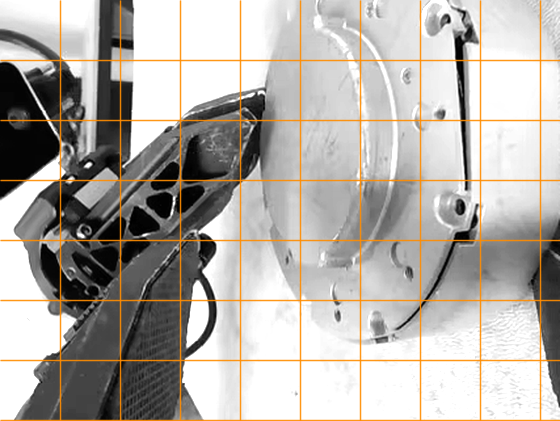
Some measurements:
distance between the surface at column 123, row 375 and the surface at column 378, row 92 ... 61 millimetres
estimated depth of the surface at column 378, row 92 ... 92 millimetres
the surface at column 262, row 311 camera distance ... 237 millimetres
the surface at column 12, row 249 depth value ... 175 millimetres
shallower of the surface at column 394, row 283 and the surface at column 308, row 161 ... The surface at column 394, row 283
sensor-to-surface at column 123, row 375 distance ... 67 millimetres
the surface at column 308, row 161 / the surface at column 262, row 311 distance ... 131 millimetres
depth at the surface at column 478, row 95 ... 76 millimetres
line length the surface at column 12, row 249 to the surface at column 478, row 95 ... 158 millimetres
